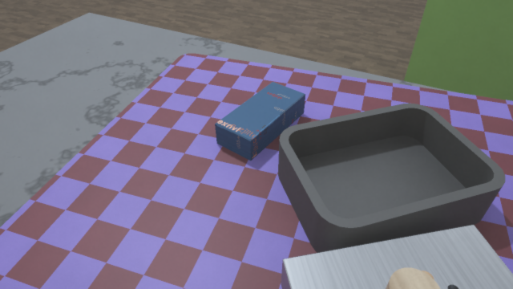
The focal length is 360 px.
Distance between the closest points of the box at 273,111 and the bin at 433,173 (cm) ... 2.2
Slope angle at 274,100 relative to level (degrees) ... 0
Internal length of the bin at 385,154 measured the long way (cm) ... 11.4
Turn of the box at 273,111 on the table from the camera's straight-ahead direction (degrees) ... 38
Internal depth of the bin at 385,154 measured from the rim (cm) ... 2.8
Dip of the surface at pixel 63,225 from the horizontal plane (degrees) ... 0
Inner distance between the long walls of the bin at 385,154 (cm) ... 8.3
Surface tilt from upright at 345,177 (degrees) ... 90
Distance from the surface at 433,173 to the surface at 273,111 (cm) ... 12.9
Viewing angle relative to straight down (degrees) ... 49
